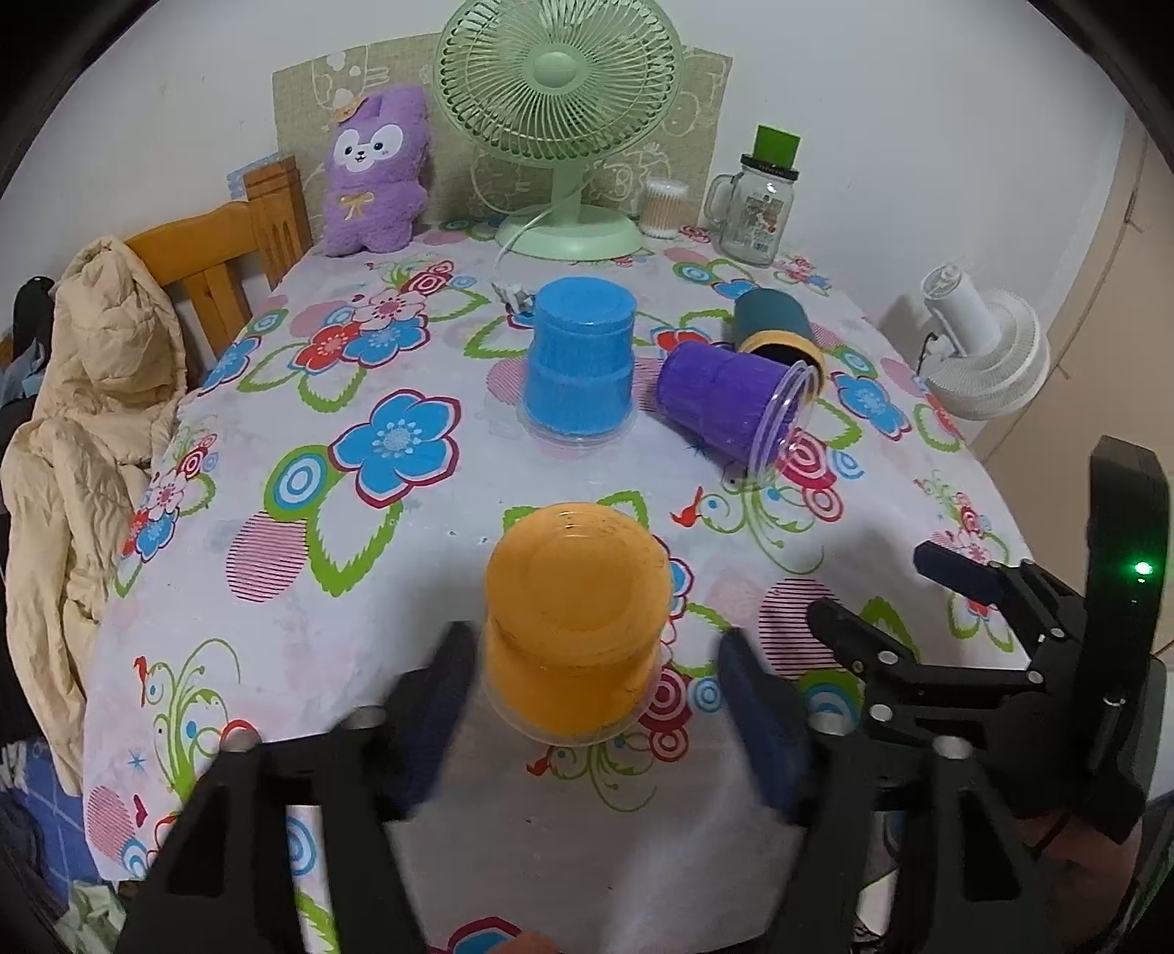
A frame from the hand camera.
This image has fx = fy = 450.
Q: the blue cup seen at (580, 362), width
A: roughly 2.3 in
